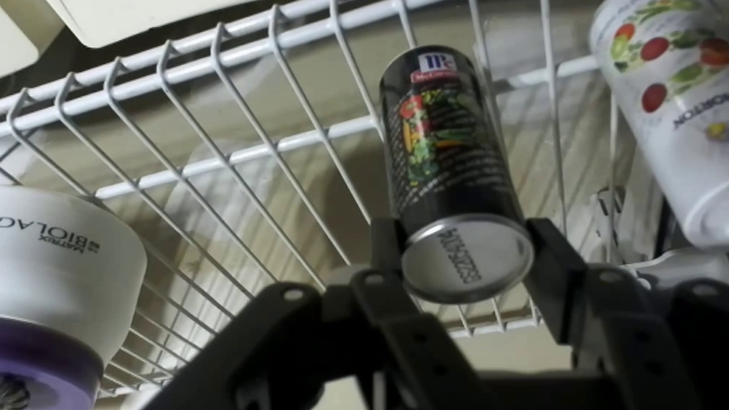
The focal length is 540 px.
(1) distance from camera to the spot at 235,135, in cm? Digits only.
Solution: 24.5
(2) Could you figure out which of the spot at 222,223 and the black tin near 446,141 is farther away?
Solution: spot at 222,223
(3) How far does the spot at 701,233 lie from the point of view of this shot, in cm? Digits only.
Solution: 15.2
